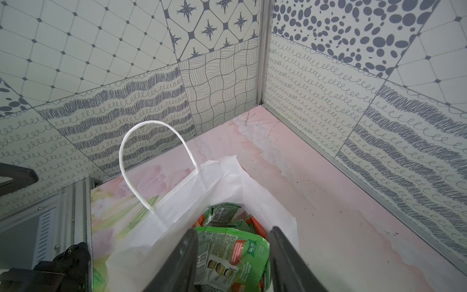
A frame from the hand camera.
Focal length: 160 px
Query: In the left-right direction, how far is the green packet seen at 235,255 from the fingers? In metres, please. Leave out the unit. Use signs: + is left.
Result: -0.006
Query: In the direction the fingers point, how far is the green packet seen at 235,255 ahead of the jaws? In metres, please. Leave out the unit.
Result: 0.122
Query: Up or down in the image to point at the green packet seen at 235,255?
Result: down
